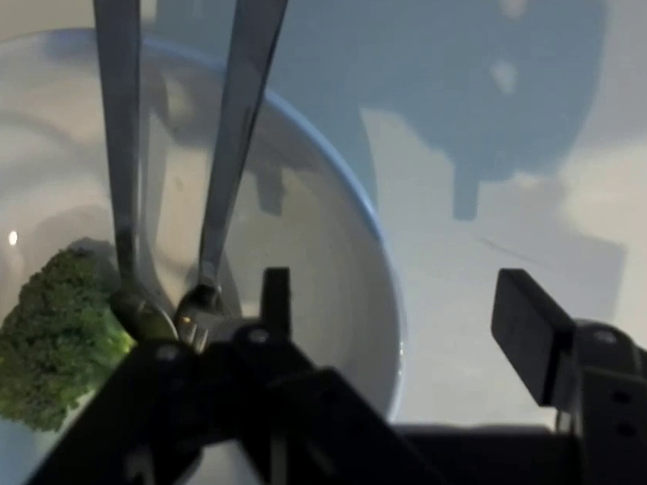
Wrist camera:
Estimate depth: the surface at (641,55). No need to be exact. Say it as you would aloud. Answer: One hundred eighty-nine millimetres
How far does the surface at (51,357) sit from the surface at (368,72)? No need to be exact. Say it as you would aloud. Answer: One hundred forty-six millimetres
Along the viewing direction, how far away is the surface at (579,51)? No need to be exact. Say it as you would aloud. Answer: One hundred ninety millimetres
